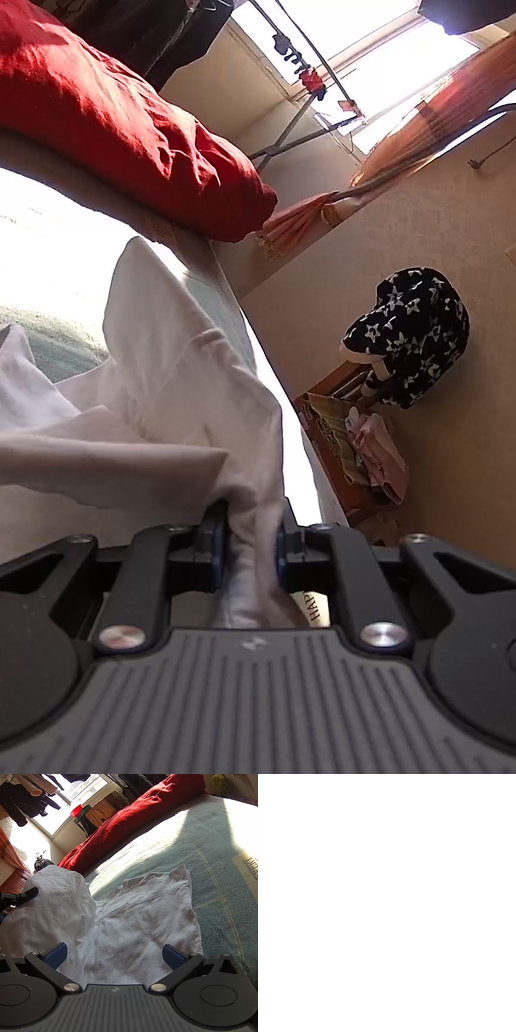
I want to know how far the point at column 140, row 943 is from the camera. Roughly is fine. Reply in plain English. 24 centimetres.
How far would I have to move to get from the green bedspread at pixel column 210, row 857 to the point at column 100, row 798 in a straight line? Roughly is fine. Reply in plain English. My estimate is 242 centimetres.
Range to the point at column 110, row 978? Roughly is fine. Reply in plain English. I'd estimate 23 centimetres.
So which is further, the black jacket at pixel column 21, row 799 or the white T-shirt at pixel column 140, row 917? Reply in plain English. The black jacket is further.
What is the true 3D distance from the black jacket at pixel column 21, row 799 to the white T-shirt at pixel column 140, row 917? Roughly is fine. Reply in plain English. 245 centimetres
Between the point at column 210, row 948 and the green bedspread at pixel column 210, row 857, which is further from where the shot was taken? Reply in plain English. The green bedspread at pixel column 210, row 857 is farther.
In this photo, does the point at column 153, row 911 lie less than 50 centimetres from the point the shot was taken from? Return a boolean. True
